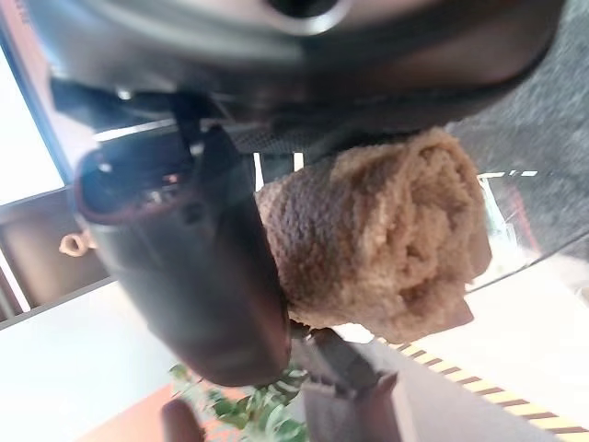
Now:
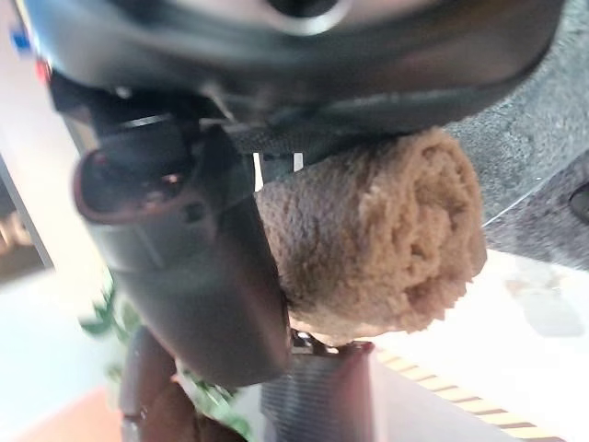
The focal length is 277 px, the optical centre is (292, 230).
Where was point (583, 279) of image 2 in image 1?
out of view
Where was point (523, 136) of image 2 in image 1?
out of view
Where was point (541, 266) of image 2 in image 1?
out of view
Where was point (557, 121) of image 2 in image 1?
out of view
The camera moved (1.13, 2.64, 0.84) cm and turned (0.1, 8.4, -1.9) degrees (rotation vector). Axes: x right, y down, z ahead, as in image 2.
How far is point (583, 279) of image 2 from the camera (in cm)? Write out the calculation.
In image 1: out of view, so can't triangulate
Estimated depth ≈ 46.1 cm
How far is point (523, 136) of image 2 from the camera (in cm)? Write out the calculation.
In image 1: out of view, so can't triangulate
Estimated depth ≈ 45.0 cm
